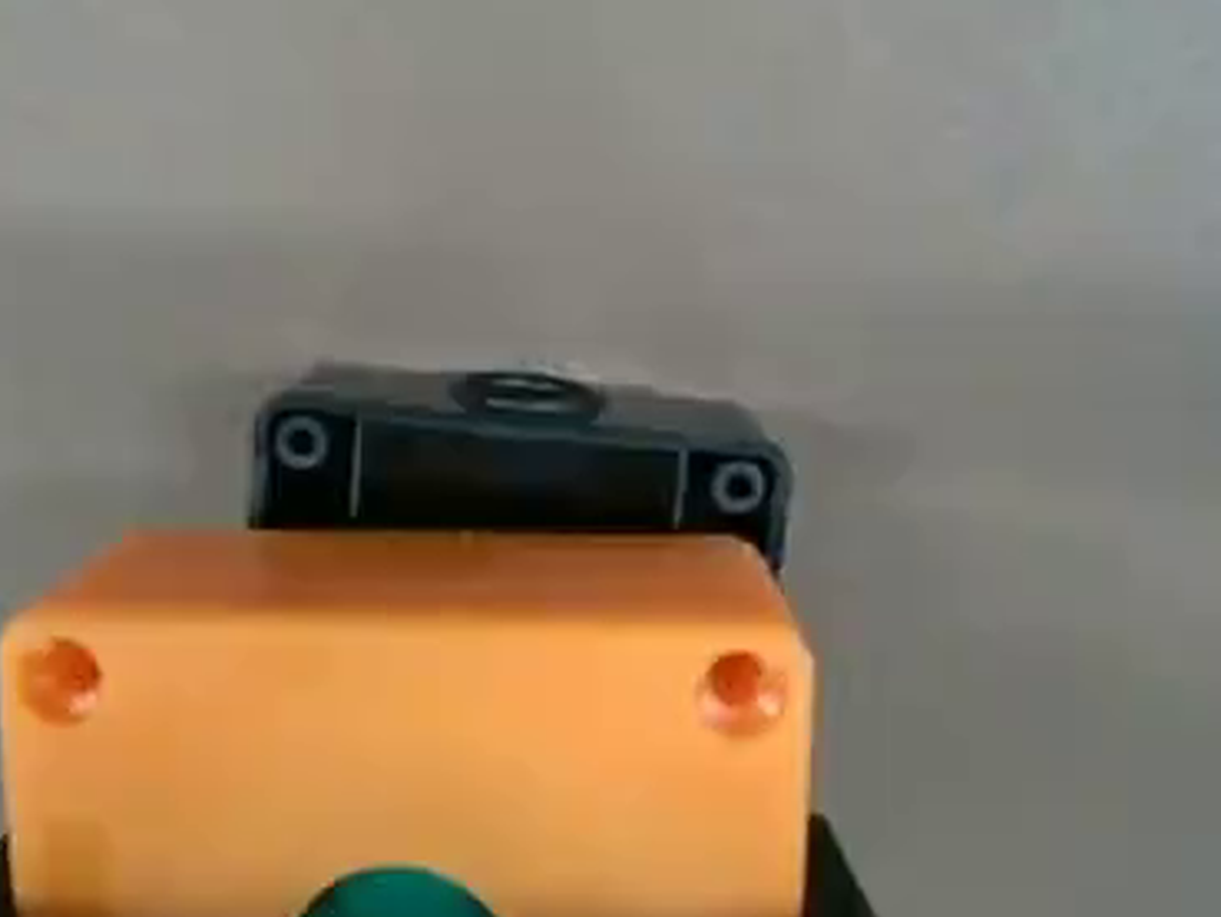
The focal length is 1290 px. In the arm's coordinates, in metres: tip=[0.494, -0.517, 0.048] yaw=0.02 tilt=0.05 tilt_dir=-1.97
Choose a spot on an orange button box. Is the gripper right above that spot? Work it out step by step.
Orange button box: pixel (408, 892)
Spot straight below the gripper: (430, 845)
Error right in the picture ~ 0.001 m
Error up in the picture ~ 0.013 m (measured in the arm's xy plane; from this camera angle, the point appears below the landing spot)
Picture right, in the arm's axes = (cos(yaw), sin(yaw)) = (cos(0.02), sin(0.02)) = (1.000, 0.020)
Picture up, in the arm's axes = (-sin(yaw), cos(yaw)) = (-0.020, 1.000)
Move = error right * picture right + error up * picture up = 0.001 * (1.000, 0.020) + 0.013 * (-0.020, 1.000) = (0.001, 0.013) m
Target = tip + move = (0.494, -0.517) + (0.001, 0.013) = (0.495, -0.504) m
Distance to move = sqrt(0.001**2 + 0.013**2) = 0.013 m
Lined up (within 0.02 m)? 0.013 < 0.02, so yes
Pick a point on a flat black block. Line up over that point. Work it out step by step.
Flat black block: pixel (514, 458)
Spot straight below the gripper: (430, 845)
Error right in the picture ~ 0.010 m
Error up in the picture ~ 0.045 m
Picture right, in the arm's axes = (cos(yaw), sin(yaw)) = (cos(0.02), sin(0.02)) = (1.000, 0.020)
Picture up, in the arm's axes = (-sin(yaw), cos(yaw)) = (-0.020, 1.000)
Move = error right * picture right + error up * picture up = 0.010 * (1.000, 0.020) + 0.045 * (-0.020, 1.000) = (0.009, 0.045) m
Target = tip + move = (0.494, -0.517) + (0.009, 0.045) = (0.503, -0.472) m
Distance to move = sqrt(0.009**2 + 0.045**2) = 0.046 m
Already lined up (within 0.02 m)? 0.046 >= 0.02, so no
